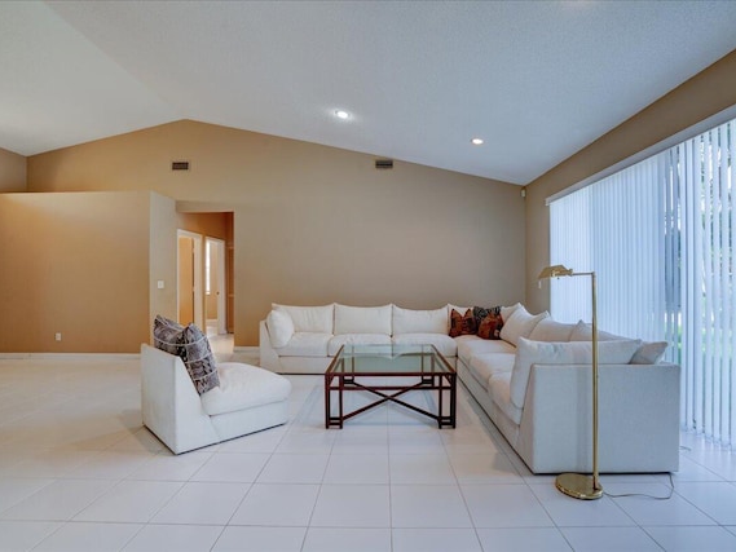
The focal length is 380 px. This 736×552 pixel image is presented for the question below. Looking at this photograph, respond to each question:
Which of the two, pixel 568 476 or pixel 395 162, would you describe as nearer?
pixel 568 476

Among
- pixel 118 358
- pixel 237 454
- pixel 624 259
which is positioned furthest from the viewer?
pixel 118 358

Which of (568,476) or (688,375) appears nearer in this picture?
(568,476)

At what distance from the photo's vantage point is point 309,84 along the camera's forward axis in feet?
13.3

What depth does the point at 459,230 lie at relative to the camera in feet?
20.2

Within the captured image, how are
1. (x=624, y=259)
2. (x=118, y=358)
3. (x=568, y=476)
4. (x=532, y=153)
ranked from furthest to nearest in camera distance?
(x=118, y=358), (x=532, y=153), (x=624, y=259), (x=568, y=476)

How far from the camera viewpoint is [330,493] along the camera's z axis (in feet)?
7.31

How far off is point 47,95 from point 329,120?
11.8 feet

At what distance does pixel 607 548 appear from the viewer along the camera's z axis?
1.71m

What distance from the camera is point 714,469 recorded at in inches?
93.4

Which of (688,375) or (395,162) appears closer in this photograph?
(688,375)

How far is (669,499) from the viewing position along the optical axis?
6.84ft

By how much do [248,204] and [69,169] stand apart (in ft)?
10.1

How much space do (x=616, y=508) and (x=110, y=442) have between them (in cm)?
348

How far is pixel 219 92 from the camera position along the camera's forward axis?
4.79 metres

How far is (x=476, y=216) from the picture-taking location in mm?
6143

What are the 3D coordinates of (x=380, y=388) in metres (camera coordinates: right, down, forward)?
(0.11, 0.94, 3.18)

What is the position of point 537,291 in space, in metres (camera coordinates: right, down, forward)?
(2.59, 0.23, 5.64)

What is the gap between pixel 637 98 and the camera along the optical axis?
119 inches

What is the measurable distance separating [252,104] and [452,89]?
2.77m

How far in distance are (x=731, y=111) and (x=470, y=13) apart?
5.98ft

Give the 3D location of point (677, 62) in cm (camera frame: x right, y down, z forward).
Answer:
(212, -146, 250)

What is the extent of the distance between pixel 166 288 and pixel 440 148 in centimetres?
481
